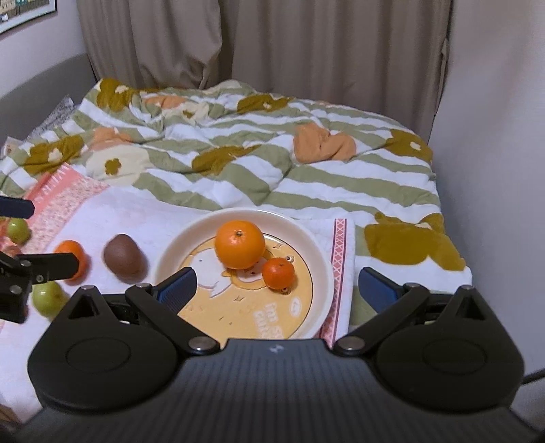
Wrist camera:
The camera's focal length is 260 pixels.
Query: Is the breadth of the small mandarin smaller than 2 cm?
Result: No
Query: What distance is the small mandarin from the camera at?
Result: 26.9 cm
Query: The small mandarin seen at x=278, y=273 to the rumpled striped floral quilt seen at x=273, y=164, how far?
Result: 50.5 cm
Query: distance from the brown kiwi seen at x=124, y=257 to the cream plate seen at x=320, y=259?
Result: 23.9 cm
